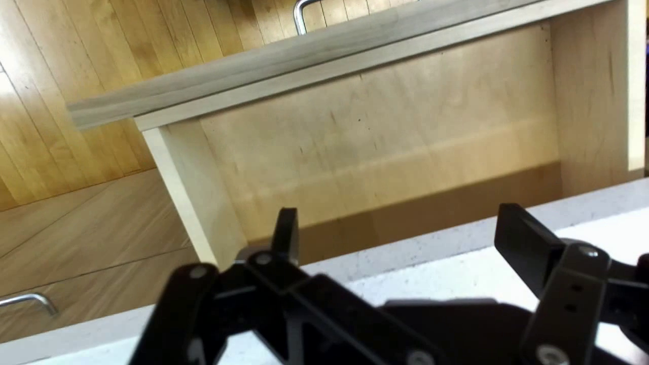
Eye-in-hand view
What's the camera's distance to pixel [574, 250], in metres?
About 0.112 m
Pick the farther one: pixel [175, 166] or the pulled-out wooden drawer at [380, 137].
The pulled-out wooden drawer at [380, 137]
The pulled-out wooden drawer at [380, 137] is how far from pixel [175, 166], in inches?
About 7.6 in
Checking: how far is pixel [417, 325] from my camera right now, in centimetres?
About 8.7 cm
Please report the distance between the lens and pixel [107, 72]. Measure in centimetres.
About 101.1 cm
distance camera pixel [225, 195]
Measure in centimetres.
About 37.7 cm
